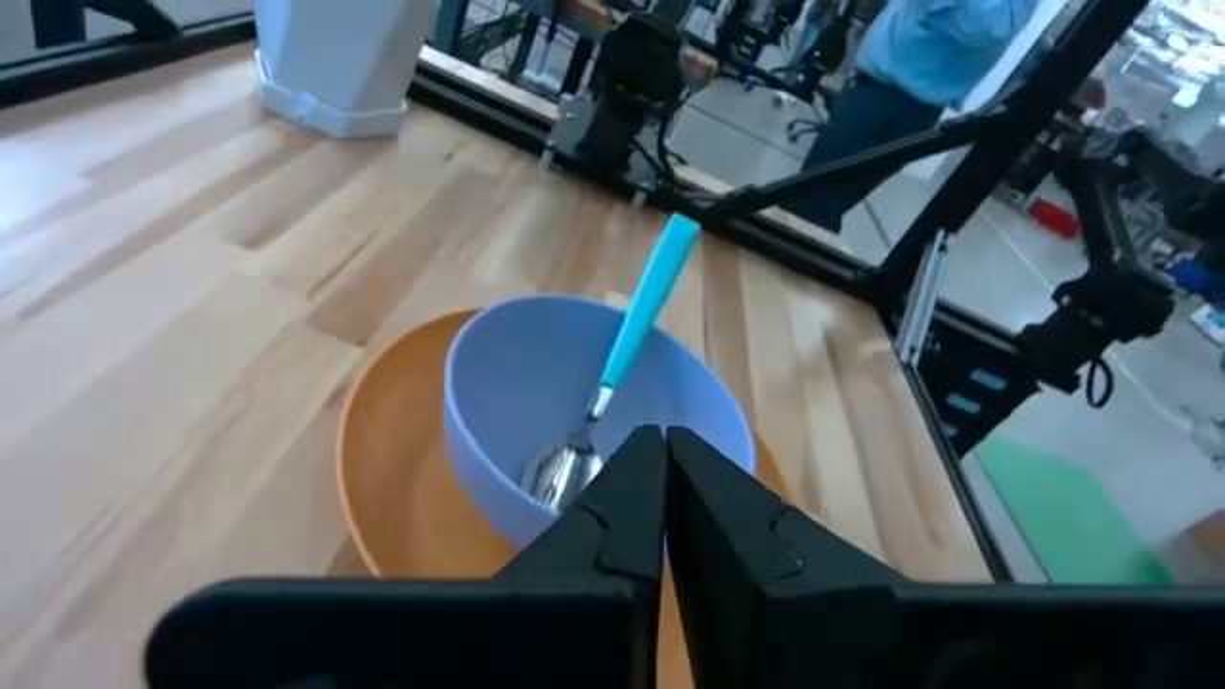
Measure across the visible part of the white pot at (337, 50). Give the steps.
Real size ~ 13.1 cm
Edges: (257, 68), (414, 68)
Apparent size = 414 - 257 = 157 px
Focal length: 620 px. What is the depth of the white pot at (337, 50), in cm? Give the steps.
Depth = focal length * real size / apparent size = 620 * 13.1 / 157 = 51.7 cm
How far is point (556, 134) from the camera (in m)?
0.68
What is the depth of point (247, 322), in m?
0.35
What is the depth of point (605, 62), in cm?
63.0
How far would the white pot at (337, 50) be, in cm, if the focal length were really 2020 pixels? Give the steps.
Depth = focal length * real size / apparent size = 2020 * 13.1 / 157 = 168.5 cm
